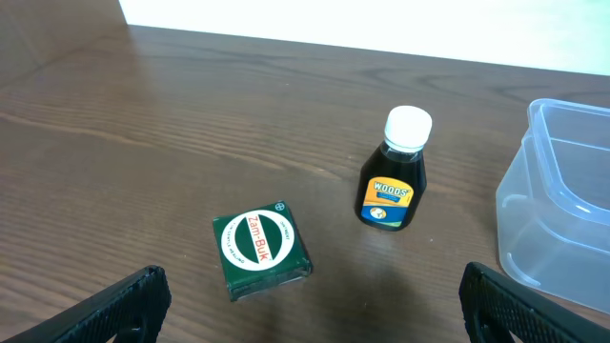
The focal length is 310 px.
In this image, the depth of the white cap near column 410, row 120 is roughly 215 mm.
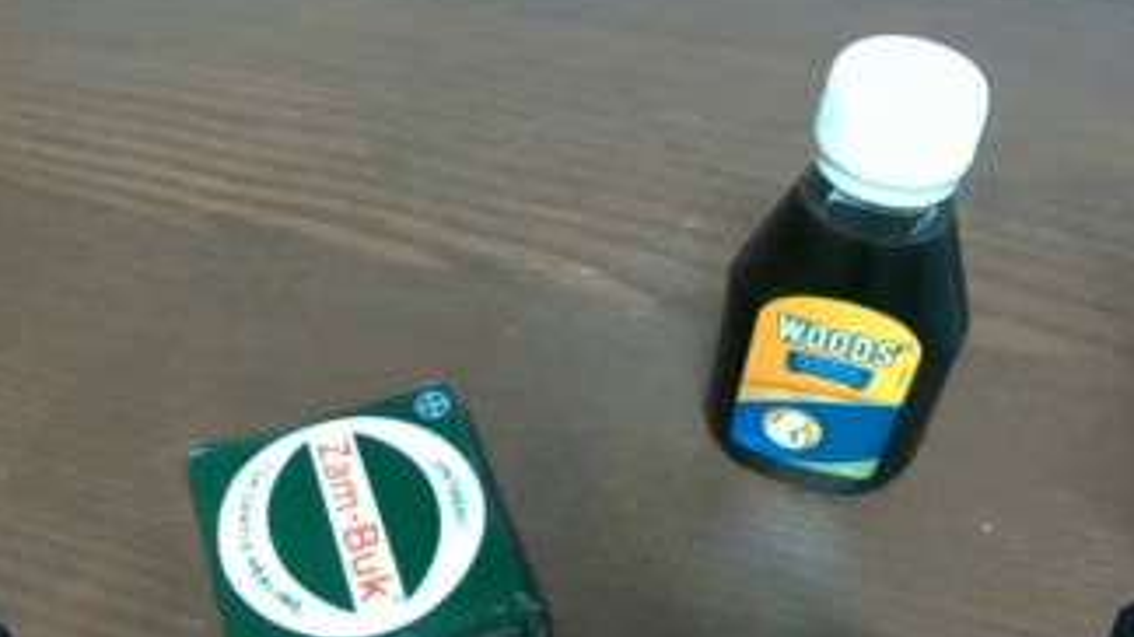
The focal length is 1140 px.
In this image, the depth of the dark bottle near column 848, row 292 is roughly 238 mm.
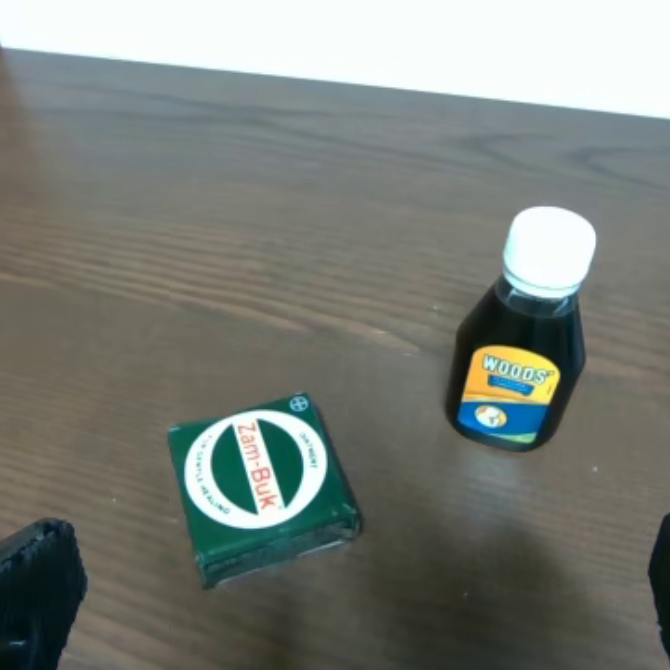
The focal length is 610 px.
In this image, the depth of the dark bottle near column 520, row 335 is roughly 236 mm.
